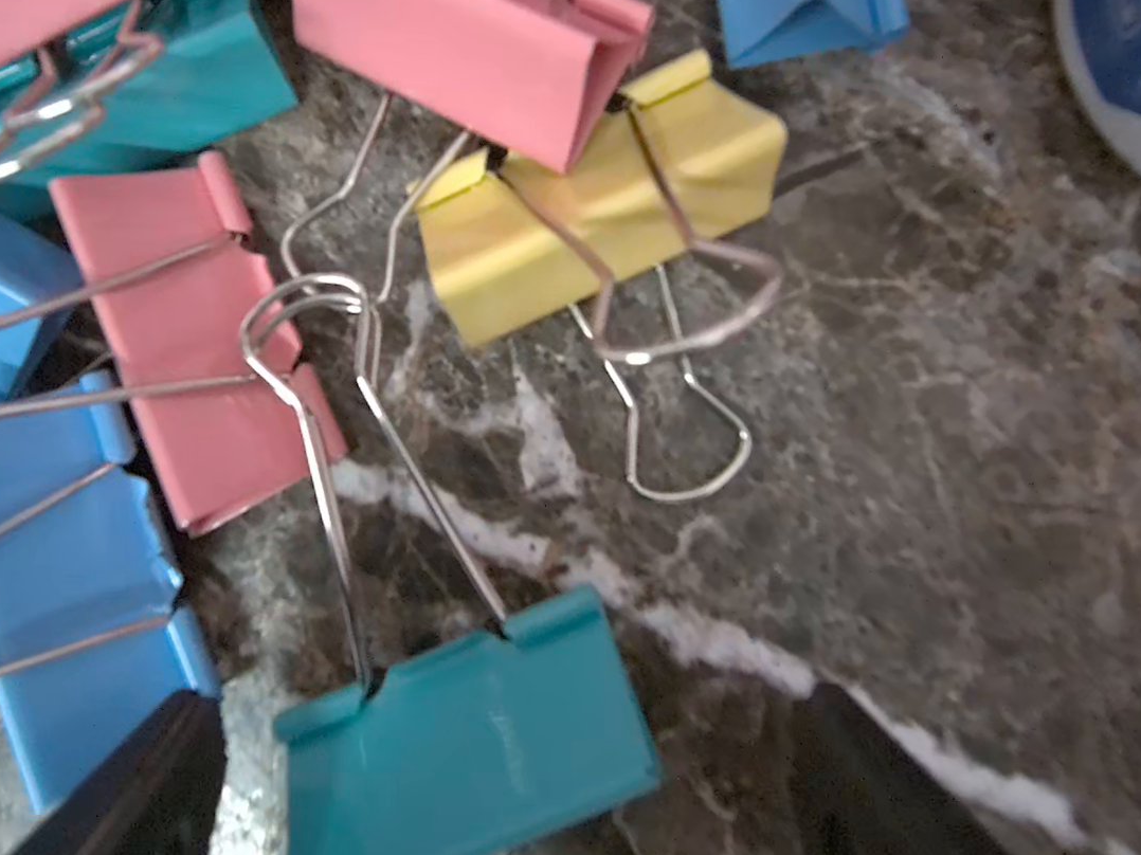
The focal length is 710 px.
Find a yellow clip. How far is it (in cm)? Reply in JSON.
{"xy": [506, 273], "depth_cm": 10.0}
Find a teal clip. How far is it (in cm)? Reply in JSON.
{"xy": [456, 758], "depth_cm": 9.7}
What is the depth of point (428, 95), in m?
0.106
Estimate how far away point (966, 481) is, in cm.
10.8
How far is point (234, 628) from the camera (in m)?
0.114
